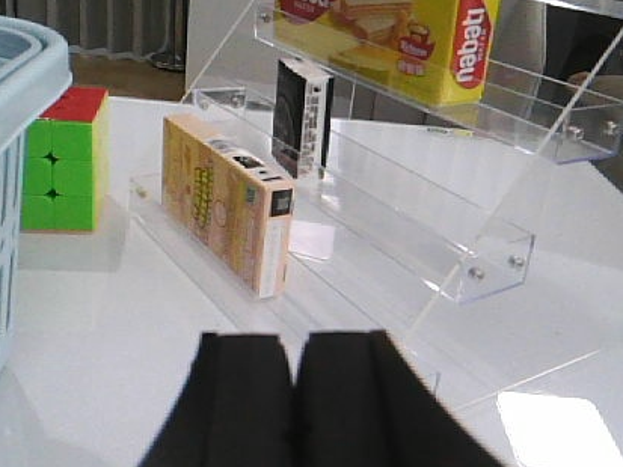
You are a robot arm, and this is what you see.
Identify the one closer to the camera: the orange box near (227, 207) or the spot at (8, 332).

That would be the spot at (8, 332).

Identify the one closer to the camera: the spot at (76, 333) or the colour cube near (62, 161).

That would be the spot at (76, 333).

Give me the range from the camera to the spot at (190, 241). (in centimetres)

I'd say 56.5 cm.

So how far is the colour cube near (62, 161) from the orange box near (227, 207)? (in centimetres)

approx 13.0 cm

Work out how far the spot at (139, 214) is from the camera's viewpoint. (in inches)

Estimated at 23.8 in.

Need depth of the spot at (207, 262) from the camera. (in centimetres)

About 54.4 cm from the camera.

